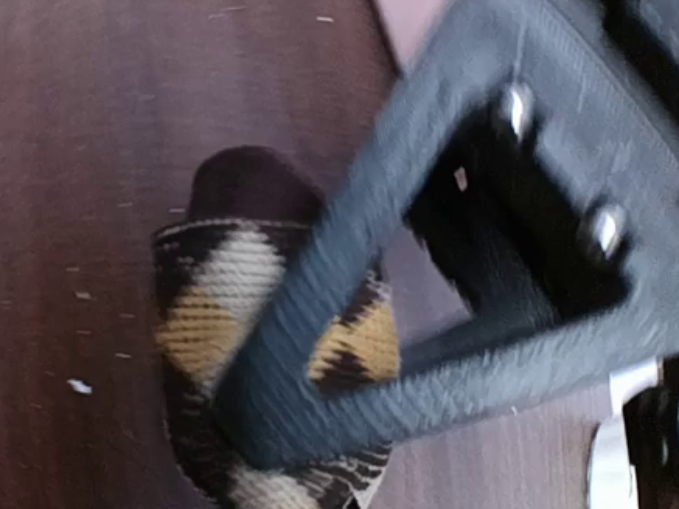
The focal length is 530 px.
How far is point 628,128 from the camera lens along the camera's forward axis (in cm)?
7.1

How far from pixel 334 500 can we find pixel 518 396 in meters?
0.033

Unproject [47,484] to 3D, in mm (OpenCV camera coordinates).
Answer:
(-70, 57, 106)

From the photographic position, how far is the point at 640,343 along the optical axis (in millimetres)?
74

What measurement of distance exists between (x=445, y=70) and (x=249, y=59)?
13.6 centimetres

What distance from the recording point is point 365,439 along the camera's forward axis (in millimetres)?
75

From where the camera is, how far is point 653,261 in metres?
0.073

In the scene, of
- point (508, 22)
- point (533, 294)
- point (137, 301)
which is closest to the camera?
point (508, 22)

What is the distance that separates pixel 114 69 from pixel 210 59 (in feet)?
0.134

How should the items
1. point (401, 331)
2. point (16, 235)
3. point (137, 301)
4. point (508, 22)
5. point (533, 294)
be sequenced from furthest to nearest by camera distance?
point (401, 331)
point (137, 301)
point (16, 235)
point (533, 294)
point (508, 22)

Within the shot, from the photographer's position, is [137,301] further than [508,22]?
Yes

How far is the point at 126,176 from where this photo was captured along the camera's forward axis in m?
0.141

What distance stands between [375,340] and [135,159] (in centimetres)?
9.3

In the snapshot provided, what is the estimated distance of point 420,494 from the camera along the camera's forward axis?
0.722 ft

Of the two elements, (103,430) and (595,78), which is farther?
(103,430)

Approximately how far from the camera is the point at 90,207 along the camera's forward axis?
13.1 cm

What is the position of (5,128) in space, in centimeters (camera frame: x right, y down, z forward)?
(-8.6, -3.2, 11.4)

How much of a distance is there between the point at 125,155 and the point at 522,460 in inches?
11.61

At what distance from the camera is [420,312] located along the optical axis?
242mm

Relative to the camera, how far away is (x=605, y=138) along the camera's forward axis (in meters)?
0.072

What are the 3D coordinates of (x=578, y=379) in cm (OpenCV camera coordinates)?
(3.8, 2.0, 7.5)

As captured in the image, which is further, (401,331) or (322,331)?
(401,331)

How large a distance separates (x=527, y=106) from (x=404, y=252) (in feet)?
0.559
